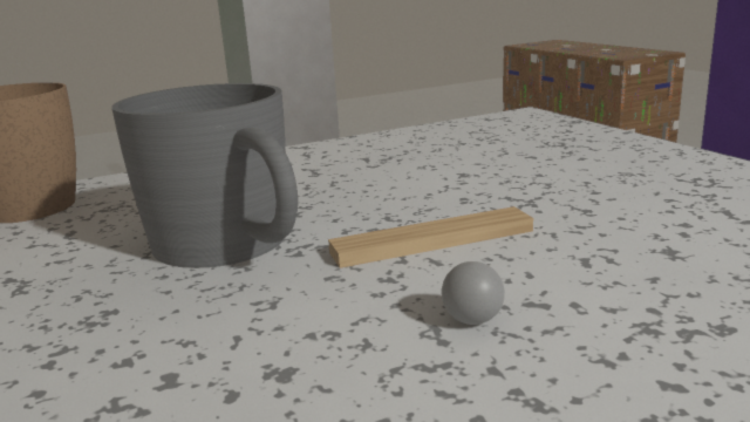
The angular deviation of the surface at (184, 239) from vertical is 7 deg.
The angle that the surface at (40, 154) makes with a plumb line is 6 deg.
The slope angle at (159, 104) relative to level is 89 deg.
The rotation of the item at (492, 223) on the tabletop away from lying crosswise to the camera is 18 deg.
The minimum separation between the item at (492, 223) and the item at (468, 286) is 6.0 centimeters.
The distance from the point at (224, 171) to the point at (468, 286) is 13.3 centimeters.
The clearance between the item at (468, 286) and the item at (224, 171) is 7.5 centimeters.
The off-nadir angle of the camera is 70 deg.
